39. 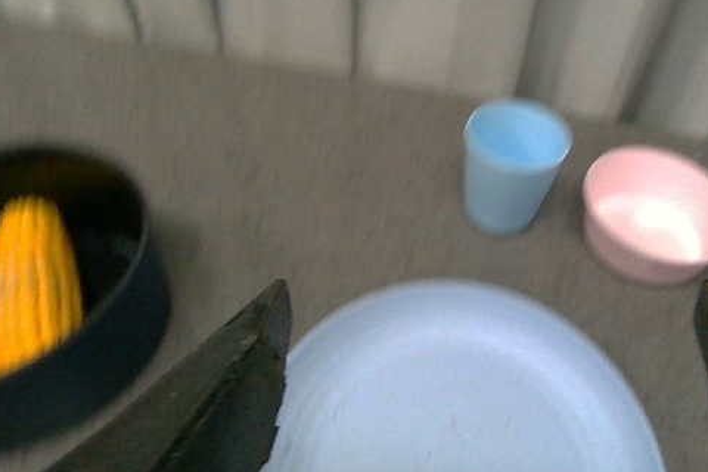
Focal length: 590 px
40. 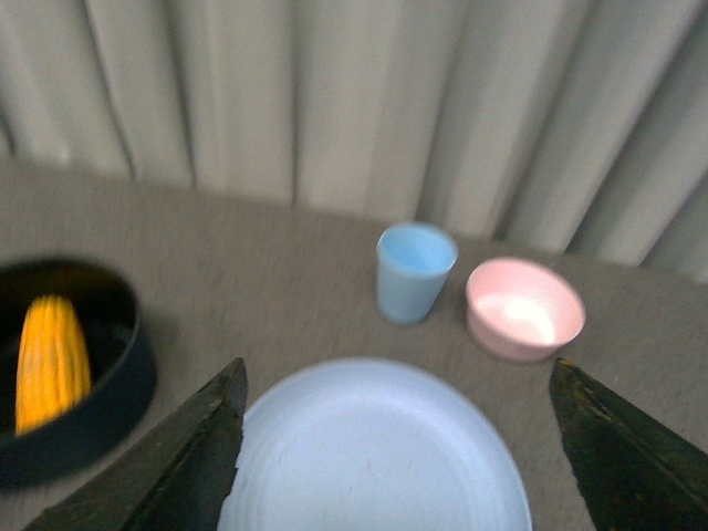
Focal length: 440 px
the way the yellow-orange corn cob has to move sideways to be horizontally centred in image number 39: right.
